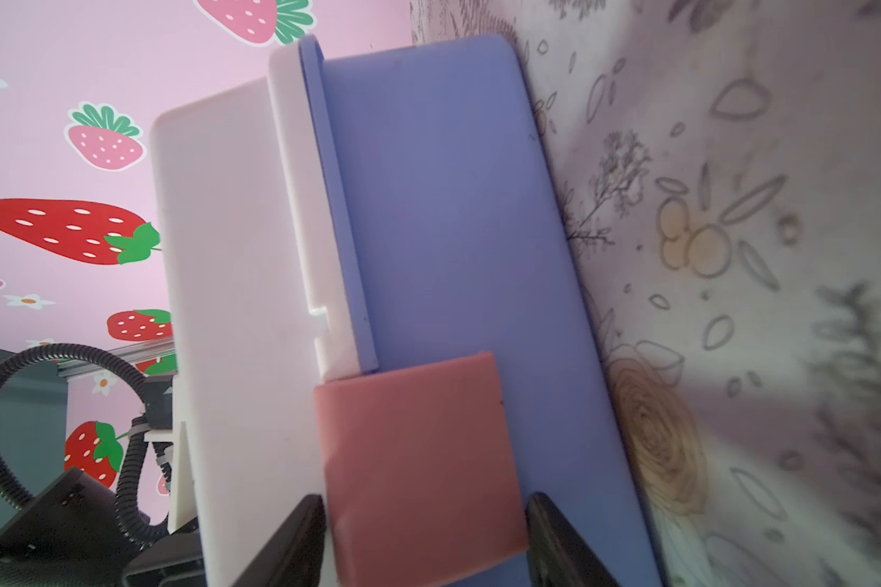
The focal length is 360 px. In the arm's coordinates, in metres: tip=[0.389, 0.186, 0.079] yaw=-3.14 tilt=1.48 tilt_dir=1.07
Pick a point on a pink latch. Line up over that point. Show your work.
Pink latch: pixel (419, 442)
Going straight down, the gripper lands at: (579, 483)
Offset right in the image: about -0.019 m
Offset up in the image: about 0.007 m
Image right, in the arm's axes = (cos(yaw), sin(yaw)) = (cos(-3.14), sin(-3.14)) = (-1.000, -0.002)
Image up, in the arm's axes = (-sin(yaw), cos(yaw)) = (0.002, -1.000)
Move = offset right * image right + offset up * image up = -0.019 * (-1.000, -0.002) + 0.007 * (0.002, -1.000) = (0.019, -0.007) m
Goal = tip + move = (0.389, 0.186) + (0.019, -0.007) = (0.408, 0.179) m
Length of the move = sqrt(0.019^2 + (-0.007)^2) = 0.02025 m
Lined up already (within 0.02 m)? 0.02025 >= 0.02, so no
